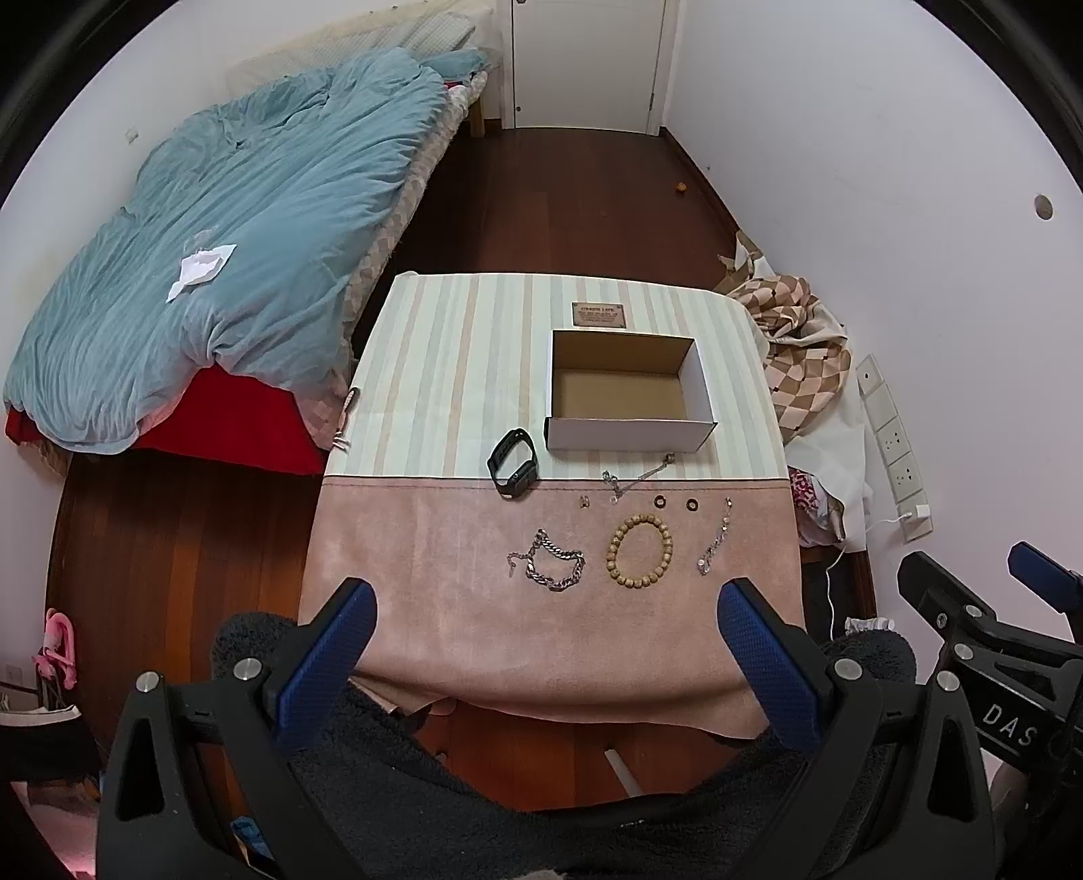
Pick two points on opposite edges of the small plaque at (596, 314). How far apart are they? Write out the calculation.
Real size: about 7.5 cm
Endpoints: (572, 314), (624, 316)
Size in the image = sqrt((624 - 572)^2 + (316 - 314)^2) = 52 px
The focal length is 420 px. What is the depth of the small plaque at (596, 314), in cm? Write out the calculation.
Depth = focal length * real size / size in the image = 420 * 7.5 / 52 = 60.6 cm
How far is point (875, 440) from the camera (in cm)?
75.9
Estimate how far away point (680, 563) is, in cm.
42.2
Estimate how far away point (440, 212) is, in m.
1.439
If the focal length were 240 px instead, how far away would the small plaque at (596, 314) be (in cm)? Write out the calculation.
Depth = focal length * real size / size in the image = 240 * 7.5 / 52 = 34.6 cm
